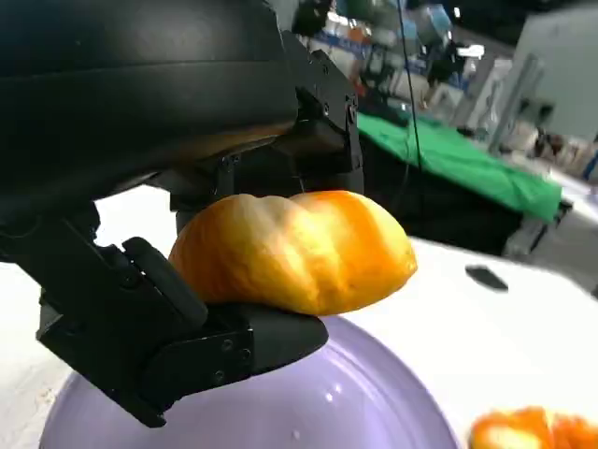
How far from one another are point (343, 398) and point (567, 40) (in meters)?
1.299

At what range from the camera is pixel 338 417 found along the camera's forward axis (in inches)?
8.47

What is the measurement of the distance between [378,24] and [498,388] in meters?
1.007

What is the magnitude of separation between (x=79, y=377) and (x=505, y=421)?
0.240 m

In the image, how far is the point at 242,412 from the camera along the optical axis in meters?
0.202

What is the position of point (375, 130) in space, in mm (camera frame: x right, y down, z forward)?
(147, -199, 764)

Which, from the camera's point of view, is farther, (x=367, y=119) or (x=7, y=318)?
(x=367, y=119)

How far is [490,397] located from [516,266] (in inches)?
13.74

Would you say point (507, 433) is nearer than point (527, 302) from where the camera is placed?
Yes

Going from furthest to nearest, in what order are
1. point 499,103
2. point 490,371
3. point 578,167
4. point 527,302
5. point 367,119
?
point 578,167 → point 499,103 → point 367,119 → point 527,302 → point 490,371

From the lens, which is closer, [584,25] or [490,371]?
[490,371]

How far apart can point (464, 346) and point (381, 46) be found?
37.48 inches

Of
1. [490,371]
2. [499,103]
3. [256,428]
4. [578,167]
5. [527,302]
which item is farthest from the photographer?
[578,167]

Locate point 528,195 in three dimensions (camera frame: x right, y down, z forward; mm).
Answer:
(455, -63, 741)

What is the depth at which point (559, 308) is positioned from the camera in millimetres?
472

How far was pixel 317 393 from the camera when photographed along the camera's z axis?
0.740 feet

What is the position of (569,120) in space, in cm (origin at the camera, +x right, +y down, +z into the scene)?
(75.3, -30.1, 103.2)

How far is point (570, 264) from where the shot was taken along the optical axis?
0.819 metres

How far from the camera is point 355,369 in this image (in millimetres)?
245

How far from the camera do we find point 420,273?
44.4cm

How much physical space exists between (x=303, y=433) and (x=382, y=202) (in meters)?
0.601

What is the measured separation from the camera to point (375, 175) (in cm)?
74.0

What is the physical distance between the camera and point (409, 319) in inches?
13.64
